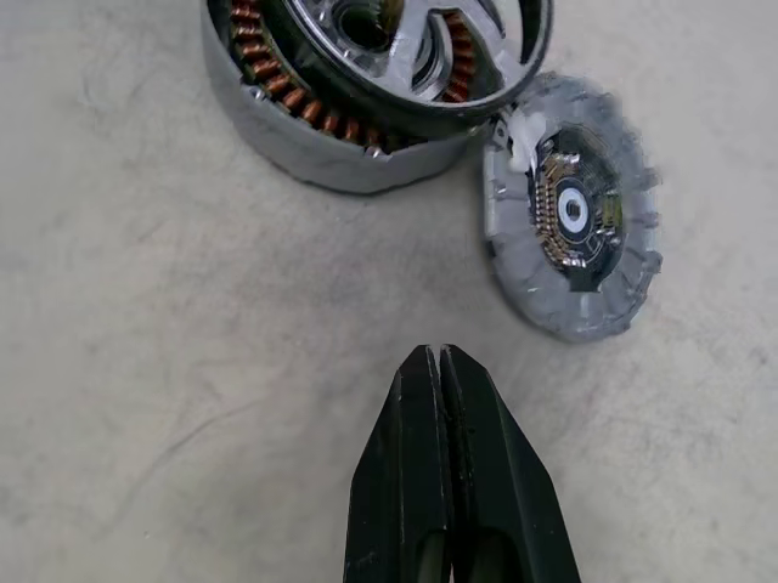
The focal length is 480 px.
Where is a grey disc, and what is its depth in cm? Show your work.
Location: (571, 215)
Edges: (560, 77), (580, 340)
Size in pixels = √((580 - 560)² + (340 - 77)²) = 264 px
Physical size ≈ 8.5 cm
Distance from the camera = focal length × physical size / size in pixels = 480 × 8.5 / 264 = 15.5 cm
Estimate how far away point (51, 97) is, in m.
0.119
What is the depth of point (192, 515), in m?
0.104
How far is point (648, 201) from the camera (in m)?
0.171
